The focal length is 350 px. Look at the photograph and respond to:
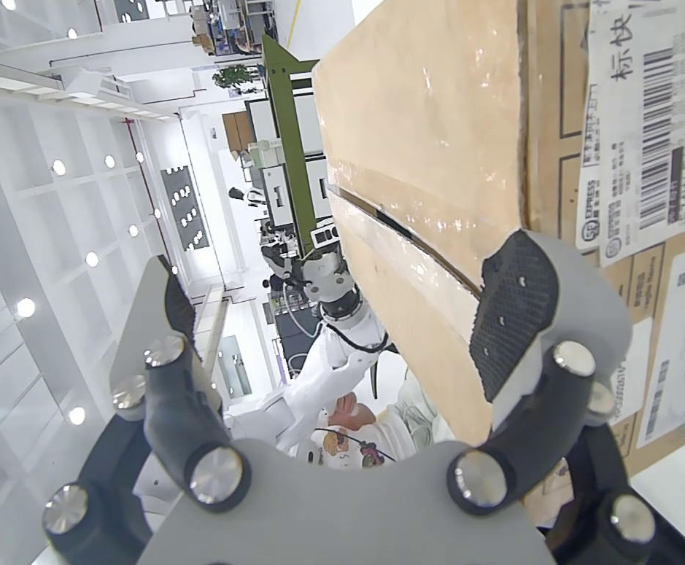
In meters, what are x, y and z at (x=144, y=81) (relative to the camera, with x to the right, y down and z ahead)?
(-3.531, -3.520, 5.763)

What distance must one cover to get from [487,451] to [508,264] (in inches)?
1.88

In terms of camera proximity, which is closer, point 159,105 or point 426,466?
point 426,466

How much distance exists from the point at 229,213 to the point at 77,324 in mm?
2802

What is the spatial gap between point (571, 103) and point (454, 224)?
6.2 cm

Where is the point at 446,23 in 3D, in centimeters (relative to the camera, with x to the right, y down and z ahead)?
(3.2, -8.1, 9.6)

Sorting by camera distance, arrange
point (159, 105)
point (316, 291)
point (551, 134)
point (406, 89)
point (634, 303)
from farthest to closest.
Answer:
1. point (159, 105)
2. point (316, 291)
3. point (406, 89)
4. point (634, 303)
5. point (551, 134)

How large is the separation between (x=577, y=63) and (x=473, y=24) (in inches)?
1.20

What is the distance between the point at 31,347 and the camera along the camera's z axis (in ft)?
14.411

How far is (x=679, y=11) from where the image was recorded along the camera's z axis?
73 millimetres

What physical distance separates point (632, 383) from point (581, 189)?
3.65 inches

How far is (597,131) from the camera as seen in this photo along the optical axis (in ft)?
0.275

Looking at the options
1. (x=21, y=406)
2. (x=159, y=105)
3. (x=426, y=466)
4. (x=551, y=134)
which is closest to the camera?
(x=426, y=466)

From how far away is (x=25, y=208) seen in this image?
426.7 centimetres

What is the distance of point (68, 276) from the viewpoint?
4750 millimetres

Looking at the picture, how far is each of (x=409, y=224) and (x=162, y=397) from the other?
0.142 metres

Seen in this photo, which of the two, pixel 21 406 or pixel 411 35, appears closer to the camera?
pixel 411 35

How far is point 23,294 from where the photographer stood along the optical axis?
168.69 inches

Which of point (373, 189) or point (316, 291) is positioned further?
point (316, 291)

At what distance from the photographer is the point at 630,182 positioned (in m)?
0.093

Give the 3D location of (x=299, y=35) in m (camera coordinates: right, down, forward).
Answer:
(-0.551, -2.913, 3.766)

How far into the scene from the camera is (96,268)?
5.296m

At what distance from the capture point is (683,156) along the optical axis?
0.303 ft
